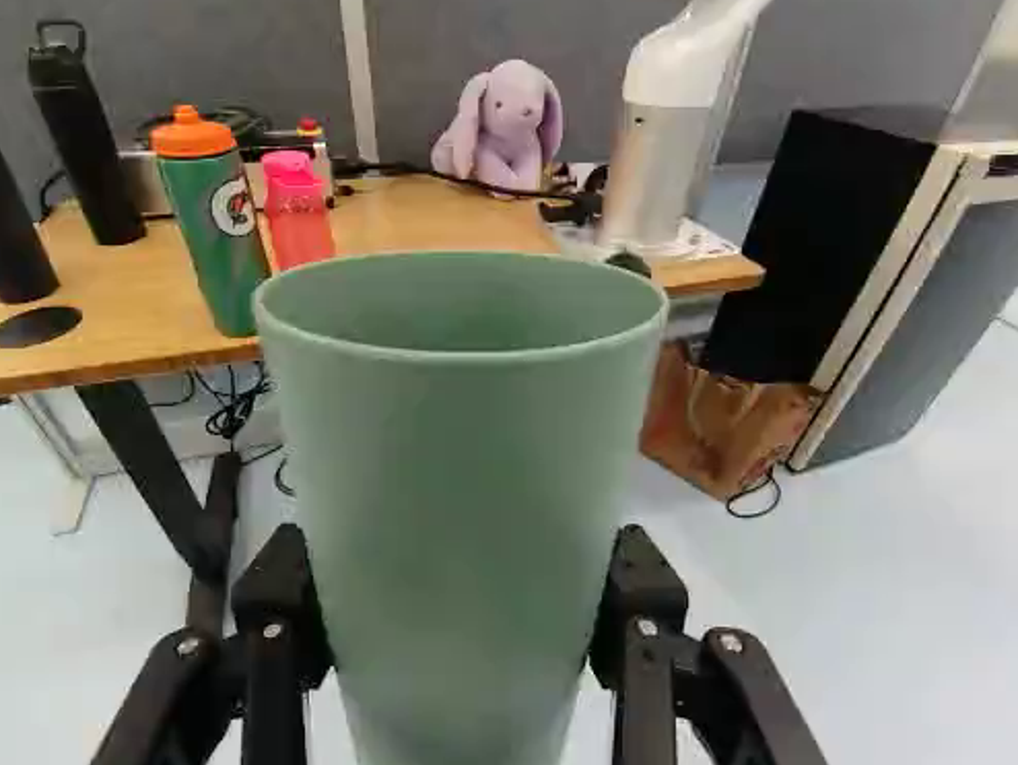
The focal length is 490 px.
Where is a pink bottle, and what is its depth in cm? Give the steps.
Location: (295, 196)
Edges: (266, 213), (325, 202)
Size in pixels = √((325 - 266)² + (213 - 202)²) = 60 px
Actual size ≈ 6.1 cm
Distance from the camera = focal length · actual size / size in pixels = 490 · 6.1 / 60 = 49.8 cm
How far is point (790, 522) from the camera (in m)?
1.190
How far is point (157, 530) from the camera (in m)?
1.147
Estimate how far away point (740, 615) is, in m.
1.012
